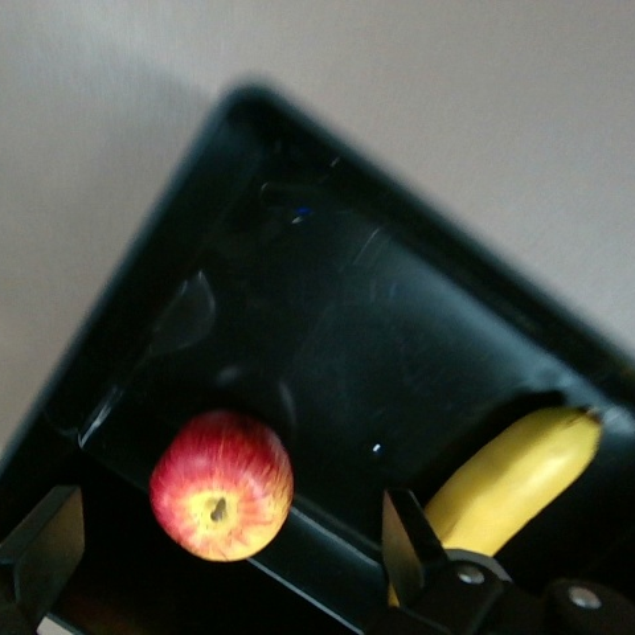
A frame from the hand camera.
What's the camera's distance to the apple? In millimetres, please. around 244 millimetres
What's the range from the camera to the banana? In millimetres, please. around 262 millimetres
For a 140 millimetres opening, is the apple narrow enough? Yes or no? yes
